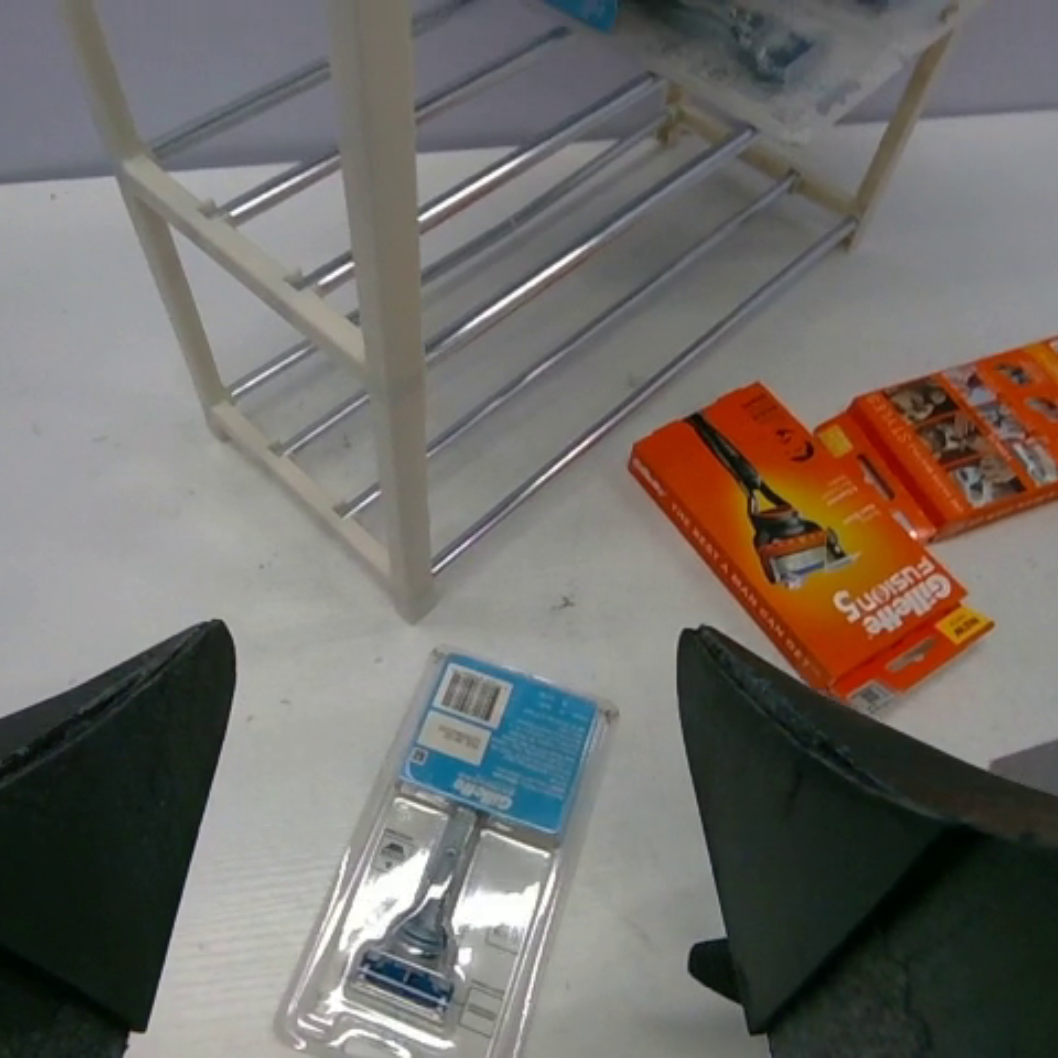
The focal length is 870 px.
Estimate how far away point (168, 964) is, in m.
0.38
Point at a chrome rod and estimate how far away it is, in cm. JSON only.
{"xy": [783, 281], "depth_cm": 60.9}
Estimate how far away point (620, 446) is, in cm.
53.9
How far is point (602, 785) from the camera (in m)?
0.43
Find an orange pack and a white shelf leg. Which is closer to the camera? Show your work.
Orange pack: pixel (783, 516), depth ~ 48.5 cm
White shelf leg: pixel (371, 34), depth ~ 20.3 cm
Comparison: 20.3 < 48.5
Answer: white shelf leg
